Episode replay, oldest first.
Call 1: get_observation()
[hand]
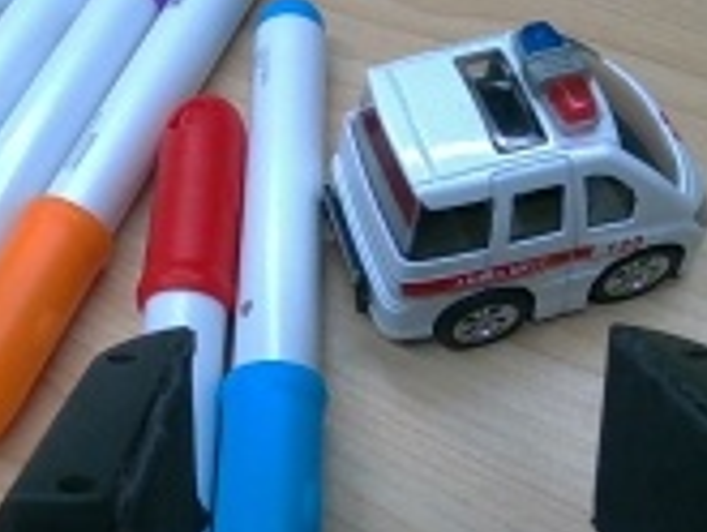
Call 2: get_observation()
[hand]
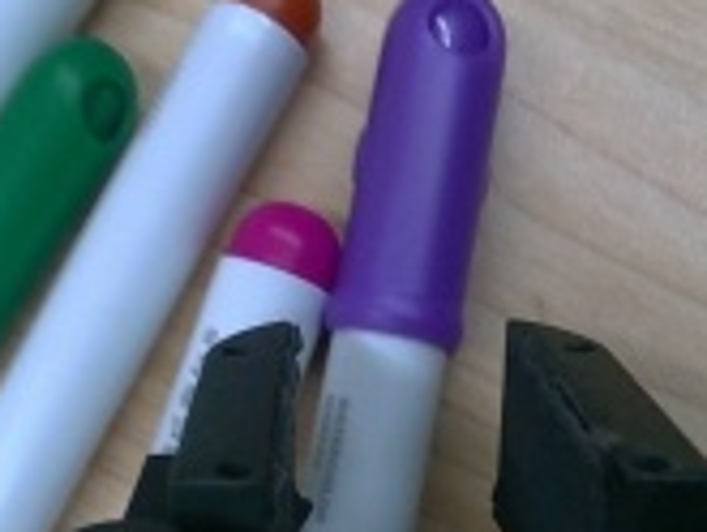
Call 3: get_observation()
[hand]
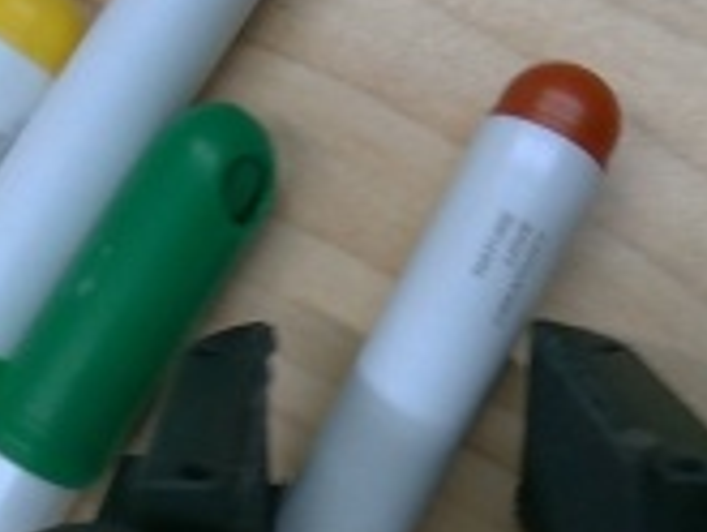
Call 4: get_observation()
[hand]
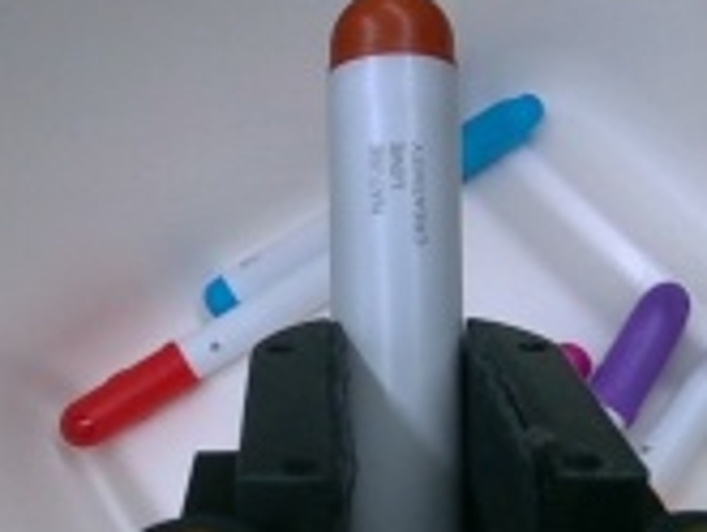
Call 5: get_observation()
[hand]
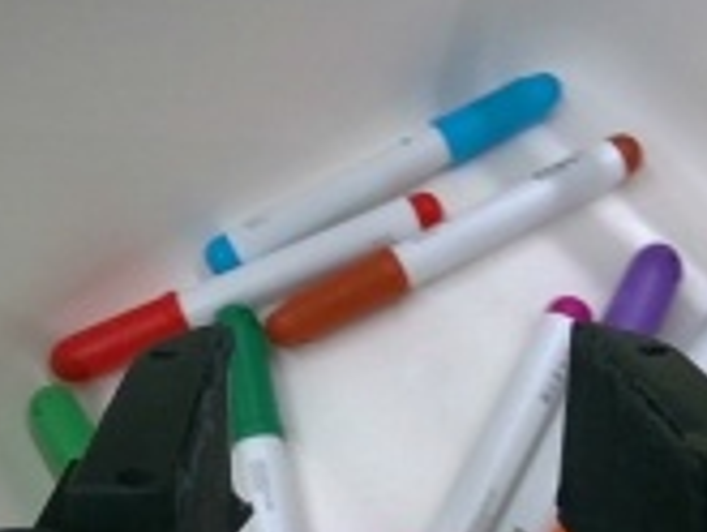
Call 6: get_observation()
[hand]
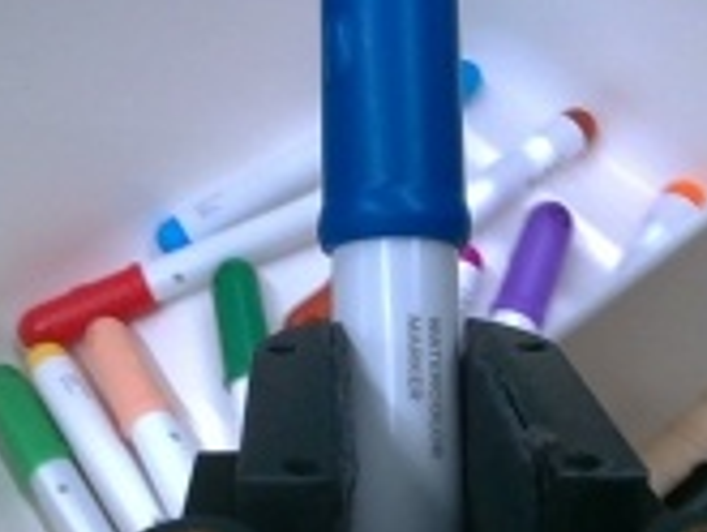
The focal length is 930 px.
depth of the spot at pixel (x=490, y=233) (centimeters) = 31.9
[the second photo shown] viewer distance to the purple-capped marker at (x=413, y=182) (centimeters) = 11.6
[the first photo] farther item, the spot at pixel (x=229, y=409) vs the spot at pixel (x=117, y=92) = spot at pixel (x=117, y=92)
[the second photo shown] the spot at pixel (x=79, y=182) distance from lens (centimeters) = 12.2
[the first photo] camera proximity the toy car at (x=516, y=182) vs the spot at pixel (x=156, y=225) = toy car at (x=516, y=182)
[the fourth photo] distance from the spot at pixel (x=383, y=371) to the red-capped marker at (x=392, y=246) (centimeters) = 1.4
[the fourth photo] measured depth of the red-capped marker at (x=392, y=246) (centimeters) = 10.3
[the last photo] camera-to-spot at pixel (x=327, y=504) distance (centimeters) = 7.3
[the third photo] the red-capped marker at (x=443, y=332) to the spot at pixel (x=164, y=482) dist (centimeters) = 4.3
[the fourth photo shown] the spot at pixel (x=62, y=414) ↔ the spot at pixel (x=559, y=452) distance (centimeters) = 24.3
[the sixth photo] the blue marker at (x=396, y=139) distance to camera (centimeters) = 10.0
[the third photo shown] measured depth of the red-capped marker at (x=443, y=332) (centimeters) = 10.2
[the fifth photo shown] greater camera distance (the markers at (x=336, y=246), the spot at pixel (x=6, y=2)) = markers at (x=336, y=246)
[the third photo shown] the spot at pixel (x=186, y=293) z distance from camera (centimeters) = 10.6
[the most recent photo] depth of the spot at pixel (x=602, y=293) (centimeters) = 14.5
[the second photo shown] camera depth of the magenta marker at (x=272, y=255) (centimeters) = 11.5
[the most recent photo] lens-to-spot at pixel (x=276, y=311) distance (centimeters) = 31.0
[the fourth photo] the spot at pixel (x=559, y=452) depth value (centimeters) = 7.7
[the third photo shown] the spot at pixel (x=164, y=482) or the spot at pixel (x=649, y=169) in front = spot at pixel (x=164, y=482)
